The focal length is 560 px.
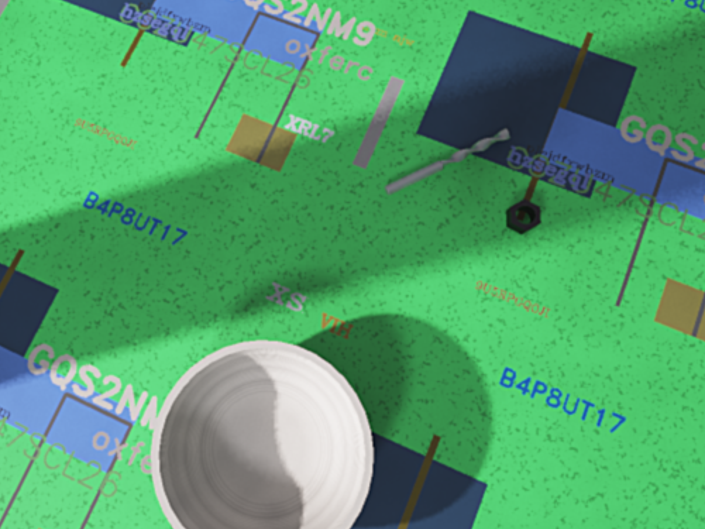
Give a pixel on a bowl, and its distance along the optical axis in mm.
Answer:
(261, 452), 229 mm

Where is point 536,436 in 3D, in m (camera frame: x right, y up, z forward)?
(0.075, -0.072, 0.241)

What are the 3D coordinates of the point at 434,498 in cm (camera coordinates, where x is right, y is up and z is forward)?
(3.3, -9.6, 23.3)

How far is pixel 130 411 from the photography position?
0.233 metres

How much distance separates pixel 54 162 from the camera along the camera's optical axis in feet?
0.841

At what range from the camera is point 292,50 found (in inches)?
10.86

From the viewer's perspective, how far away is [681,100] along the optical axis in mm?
279

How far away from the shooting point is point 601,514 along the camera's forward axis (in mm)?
236

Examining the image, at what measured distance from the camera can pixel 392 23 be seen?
28.2cm

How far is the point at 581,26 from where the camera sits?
0.938ft

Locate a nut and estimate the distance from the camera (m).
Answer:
(526,208), 0.259 m

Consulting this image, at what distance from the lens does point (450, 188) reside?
26.4 centimetres
